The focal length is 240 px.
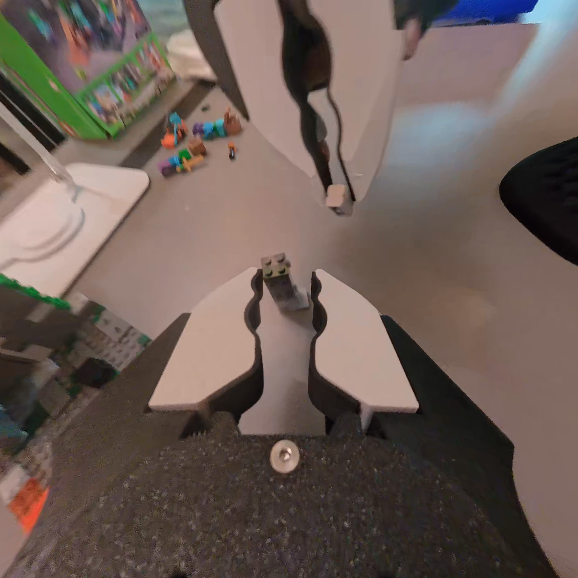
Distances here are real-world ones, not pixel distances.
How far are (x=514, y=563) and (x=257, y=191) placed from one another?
0.28m

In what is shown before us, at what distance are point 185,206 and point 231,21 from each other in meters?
0.20

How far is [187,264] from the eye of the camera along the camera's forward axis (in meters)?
0.24

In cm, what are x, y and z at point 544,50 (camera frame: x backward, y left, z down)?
(-30.5, -32.1, -30.0)

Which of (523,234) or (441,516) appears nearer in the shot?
(441,516)

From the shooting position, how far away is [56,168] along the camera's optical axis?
0.969 ft

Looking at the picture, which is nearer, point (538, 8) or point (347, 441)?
point (347, 441)

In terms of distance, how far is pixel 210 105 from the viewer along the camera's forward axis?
0.38 meters

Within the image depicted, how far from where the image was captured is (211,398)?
63 mm

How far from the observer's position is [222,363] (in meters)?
0.07

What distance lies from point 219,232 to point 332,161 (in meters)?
0.15

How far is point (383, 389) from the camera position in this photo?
0.219 ft

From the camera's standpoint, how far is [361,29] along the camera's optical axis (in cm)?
8.3

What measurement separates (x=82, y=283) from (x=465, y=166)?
40.1 centimetres

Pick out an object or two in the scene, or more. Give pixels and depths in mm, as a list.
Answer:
- table [438,281]: 189 mm

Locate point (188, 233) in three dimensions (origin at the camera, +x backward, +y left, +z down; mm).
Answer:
(-256, 106, -59)

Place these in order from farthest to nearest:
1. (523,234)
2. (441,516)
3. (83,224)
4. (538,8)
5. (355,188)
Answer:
(538,8) → (83,224) → (523,234) → (355,188) → (441,516)

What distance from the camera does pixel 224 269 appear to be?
22.8cm
